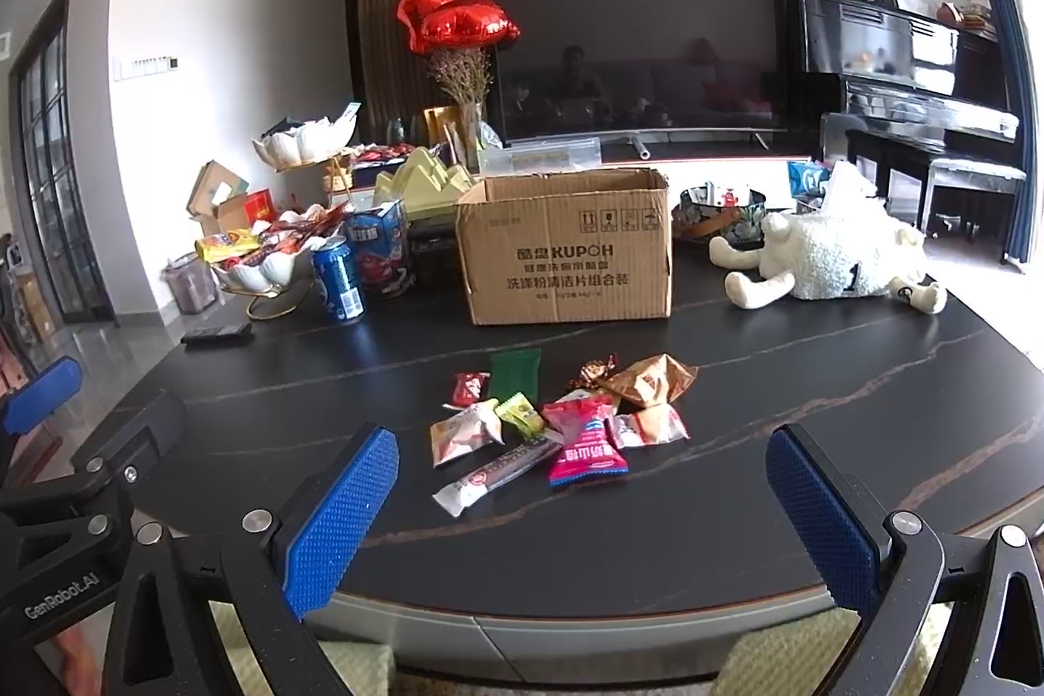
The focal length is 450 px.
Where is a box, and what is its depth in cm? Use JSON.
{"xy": [568, 245], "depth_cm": 47.5}
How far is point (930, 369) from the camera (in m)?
0.374
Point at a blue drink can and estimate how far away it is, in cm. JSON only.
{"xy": [334, 268], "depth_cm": 52.9}
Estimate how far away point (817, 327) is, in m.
0.475
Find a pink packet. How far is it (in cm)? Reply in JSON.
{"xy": [584, 459], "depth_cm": 31.8}
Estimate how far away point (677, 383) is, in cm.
37.7
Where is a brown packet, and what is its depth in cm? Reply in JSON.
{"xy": [657, 380], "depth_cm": 37.5}
